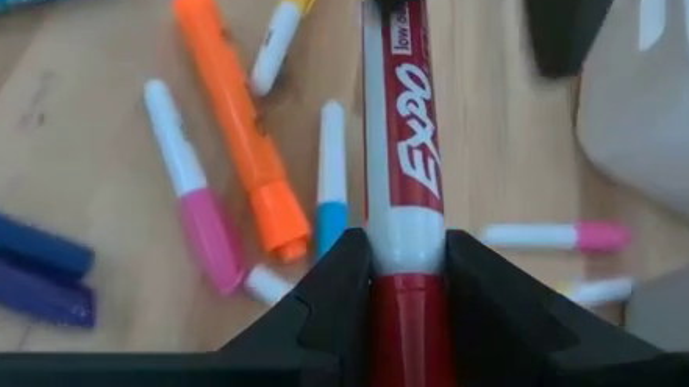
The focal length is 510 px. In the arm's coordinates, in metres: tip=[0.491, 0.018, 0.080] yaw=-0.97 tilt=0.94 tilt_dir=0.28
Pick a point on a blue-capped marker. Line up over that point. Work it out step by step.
Blue-capped marker: pixel (14, 241)
Going straight down, the gripper lands at: (407, 247)
Error right in the image ≈ -0.090 m
Error up in the image ≈ 0.016 m
Image right, in the arm's axes = (cos(yaw), sin(yaw)) = (cos(-0.97), sin(-0.97)) = (0.565, -0.825)
Image up, in the arm's axes = (-sin(yaw), cos(yaw)) = (0.825, 0.565)
Move = error right × image right + error up × image up = -0.090 × (0.565, -0.825) + 0.016 × (0.825, 0.565) = (-0.038, 0.083) m
Target = tip + move = (0.491, 0.018) + (-0.038, 0.083) = (0.453, 0.101) m
Distance to move = √((-0.038)² + 0.083²) = 0.091 m
Lined up before the move (within 0.02 m)? 0.091 ≥ 0.02, so no
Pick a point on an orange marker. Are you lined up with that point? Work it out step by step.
Orange marker: pixel (282, 220)
Going straight down, the gripper lands at: (407, 247)
Error right in the image ≈ -0.009 m
Error up in the image ≈ 0.033 m
Image right, in the arm's axes = (cos(yaw), sin(yaw)) = (cos(-0.97), sin(-0.97)) = (0.565, -0.825)
Image up, in the arm's axes = (-sin(yaw), cos(yaw)) = (0.825, 0.565)
Move = error right × image right + error up × image up = -0.009 × (0.565, -0.825) + 0.033 × (0.825, 0.565) = (0.022, 0.026) m
Target = tip + move = (0.491, 0.018) + (0.022, 0.026) = (0.513, 0.044) m
Distance to move = √(0.022² + 0.026²) = 0.034 m
Lined up (within 0.02 m)? 0.034 ≥ 0.02, so no
